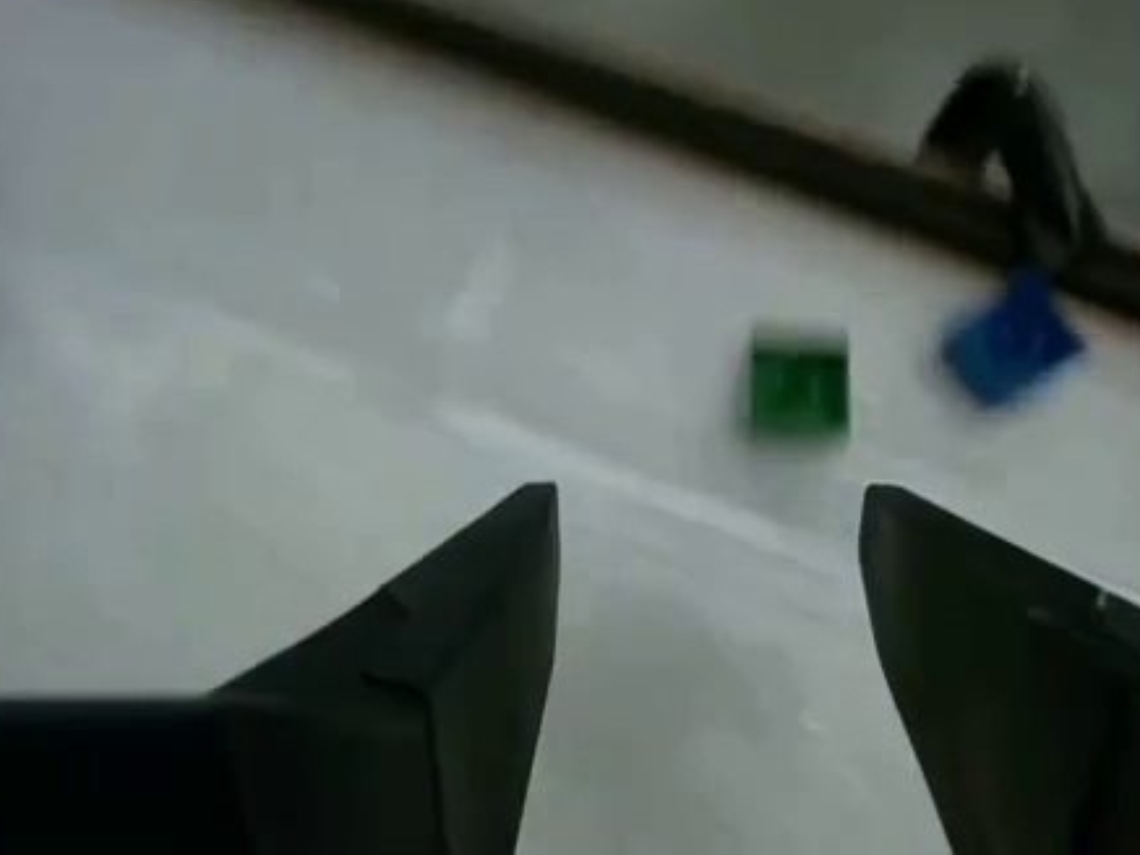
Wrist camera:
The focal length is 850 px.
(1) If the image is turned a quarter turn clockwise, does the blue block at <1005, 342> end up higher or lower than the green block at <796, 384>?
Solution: lower
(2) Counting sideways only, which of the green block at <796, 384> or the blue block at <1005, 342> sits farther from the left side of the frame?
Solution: the blue block
